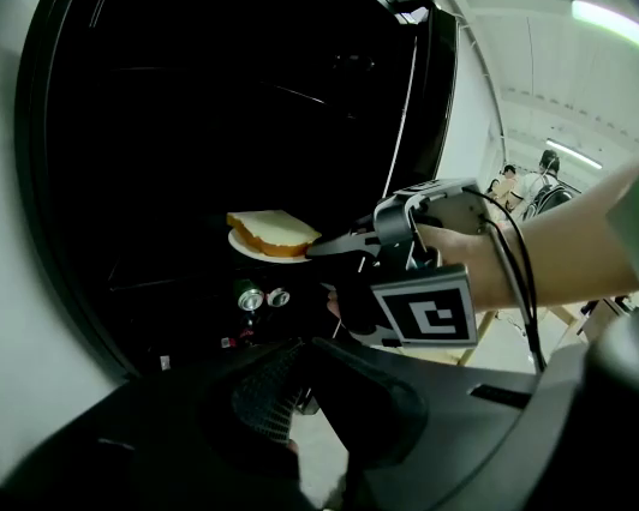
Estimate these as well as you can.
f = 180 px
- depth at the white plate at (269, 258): 21 cm
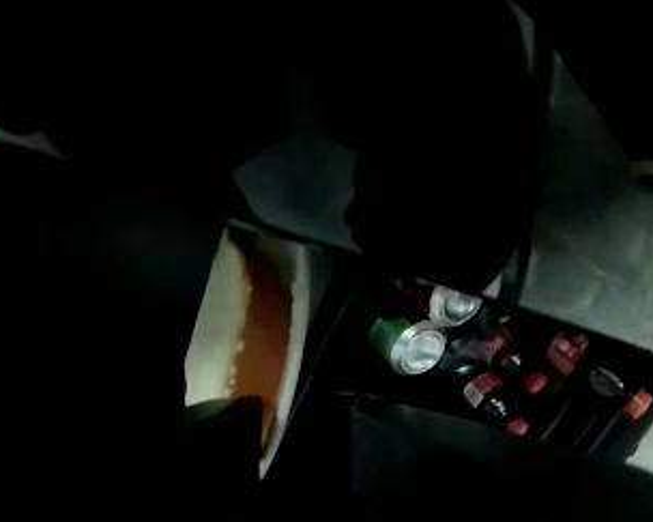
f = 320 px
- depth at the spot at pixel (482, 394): 41 cm
